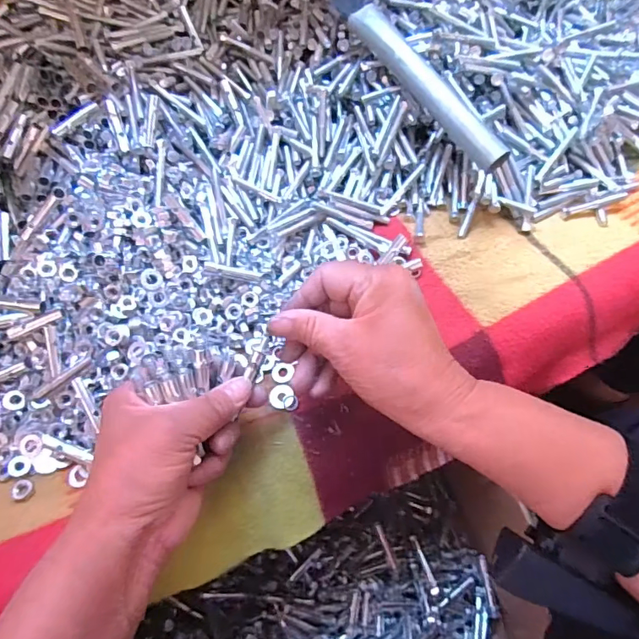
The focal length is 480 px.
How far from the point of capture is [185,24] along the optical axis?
1.458ft

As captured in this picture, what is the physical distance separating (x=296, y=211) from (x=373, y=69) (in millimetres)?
157

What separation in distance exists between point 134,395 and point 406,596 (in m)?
0.372

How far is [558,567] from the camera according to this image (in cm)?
26.5

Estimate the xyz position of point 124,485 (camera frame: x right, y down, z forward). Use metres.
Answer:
(-0.101, 0.086, 0.248)

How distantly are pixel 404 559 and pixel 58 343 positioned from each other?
1.328 feet

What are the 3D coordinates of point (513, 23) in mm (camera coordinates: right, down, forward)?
(208, -318, 516)

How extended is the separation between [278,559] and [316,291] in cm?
34.8

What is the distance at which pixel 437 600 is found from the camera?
0.485 meters

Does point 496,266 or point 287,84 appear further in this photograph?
point 287,84

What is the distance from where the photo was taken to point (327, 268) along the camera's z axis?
29.5 cm

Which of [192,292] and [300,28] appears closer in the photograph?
[192,292]

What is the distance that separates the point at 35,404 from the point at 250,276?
0.187 m

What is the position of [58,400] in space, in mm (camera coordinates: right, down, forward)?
(-193, 60, 352)

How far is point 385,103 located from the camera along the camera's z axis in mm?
438

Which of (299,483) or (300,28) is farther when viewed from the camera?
(300,28)

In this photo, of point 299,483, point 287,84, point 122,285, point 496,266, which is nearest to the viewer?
point 299,483

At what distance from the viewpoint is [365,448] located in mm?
361

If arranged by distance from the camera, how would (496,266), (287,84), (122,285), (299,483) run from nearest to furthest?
(299,483), (122,285), (496,266), (287,84)

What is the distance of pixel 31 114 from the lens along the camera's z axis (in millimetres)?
417

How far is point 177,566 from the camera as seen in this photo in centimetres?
31.7

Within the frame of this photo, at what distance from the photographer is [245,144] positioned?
43.1cm

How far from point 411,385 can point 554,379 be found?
203 mm
